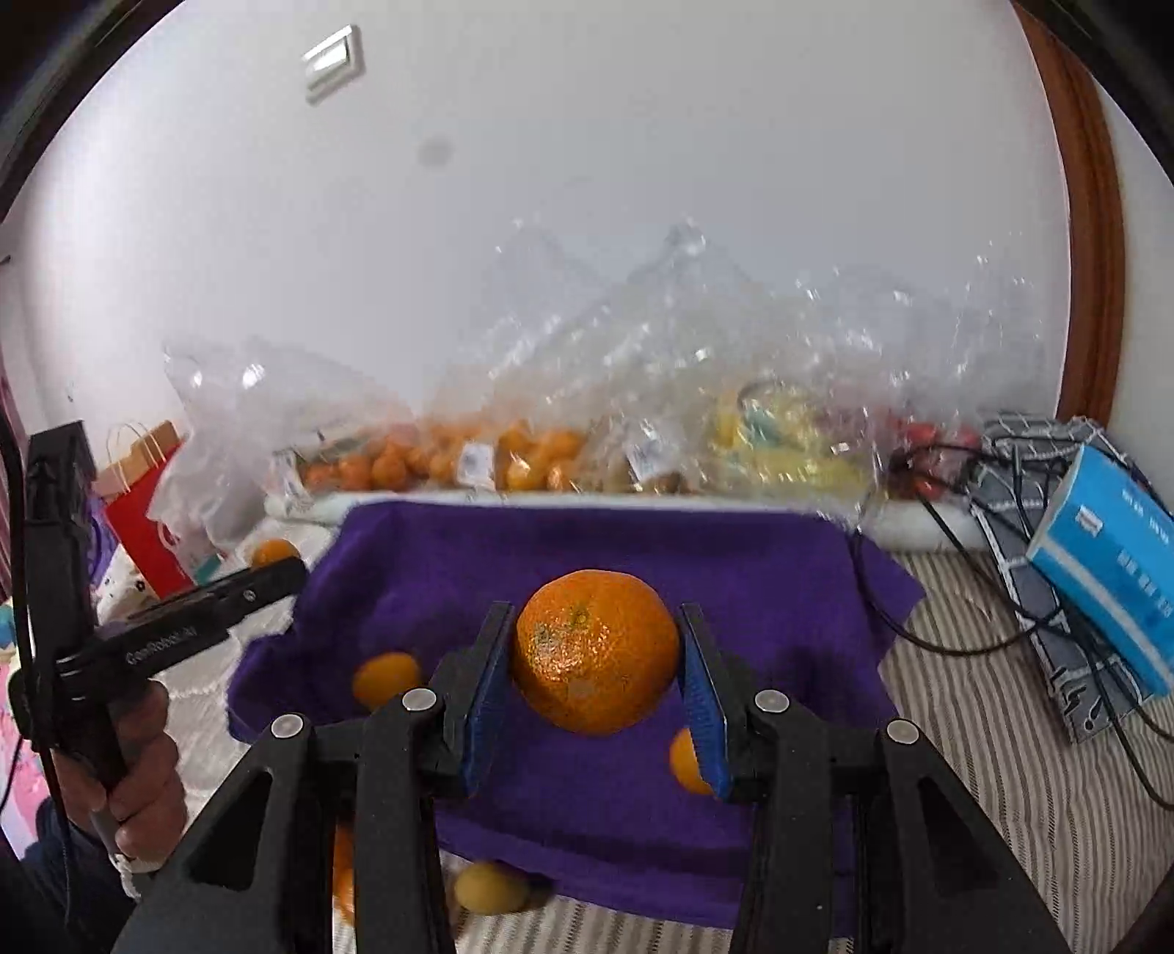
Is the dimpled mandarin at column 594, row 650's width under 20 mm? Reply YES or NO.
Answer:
NO
